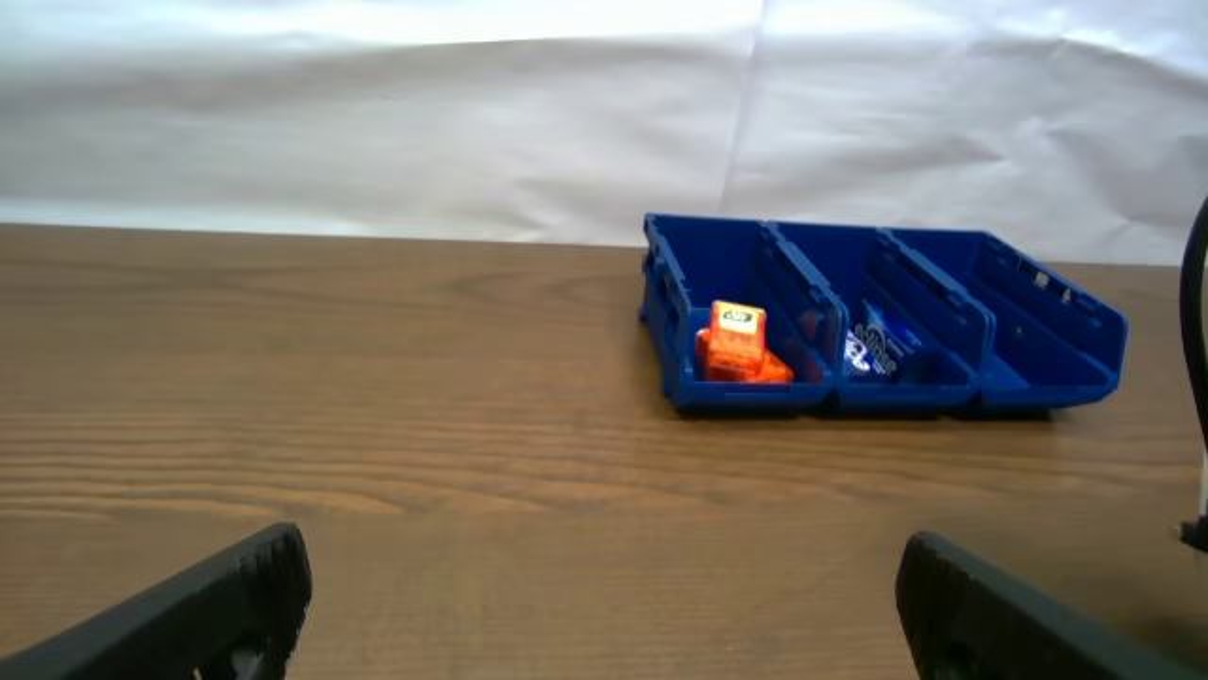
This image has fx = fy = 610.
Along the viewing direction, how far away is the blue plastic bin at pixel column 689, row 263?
49.8 cm

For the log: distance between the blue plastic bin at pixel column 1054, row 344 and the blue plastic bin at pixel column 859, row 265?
14.6 cm

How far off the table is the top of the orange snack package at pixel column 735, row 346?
5.2 cm

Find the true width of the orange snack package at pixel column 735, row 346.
3.6 cm

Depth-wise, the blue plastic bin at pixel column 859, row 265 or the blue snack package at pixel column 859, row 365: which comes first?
the blue snack package

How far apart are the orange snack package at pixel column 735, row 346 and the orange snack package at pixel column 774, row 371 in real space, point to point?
3.0 cm

